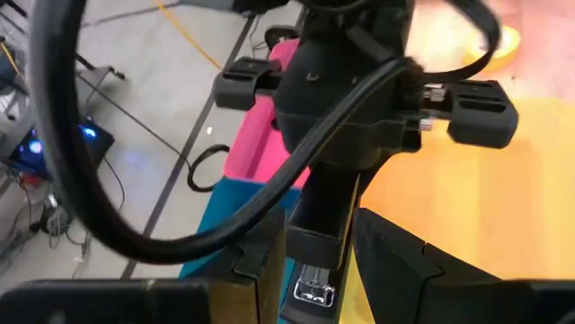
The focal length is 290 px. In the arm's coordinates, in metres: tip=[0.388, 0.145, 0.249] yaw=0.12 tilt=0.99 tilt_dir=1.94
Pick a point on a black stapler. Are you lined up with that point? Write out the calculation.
Black stapler: at (320, 243)
Where the gripper would land, going straight down: (336, 243)
Offset right in the image ≈ -0.008 m
Offset up in the image ≈ 0.001 m
Image right, in the arm's axes = (cos(yaw), sin(yaw)) = (cos(0.12), sin(0.12)) = (0.993, 0.120)
Image up, in the arm's axes = (-sin(yaw), cos(yaw)) = (-0.120, 0.993)
Move = offset right · image right + offset up · image up = -0.008 · (0.993, 0.120) + 0.001 · (-0.120, 0.993) = (-0.008, 0.000) m
Goal = tip + move = (0.388, 0.145) + (-0.008, 0.000) = (0.380, 0.145) m
Length of the move = √((-0.008)² + 0.000²) = 0.008 m
Lined up (within 0.02 m)? 0.008 < 0.02, so yes
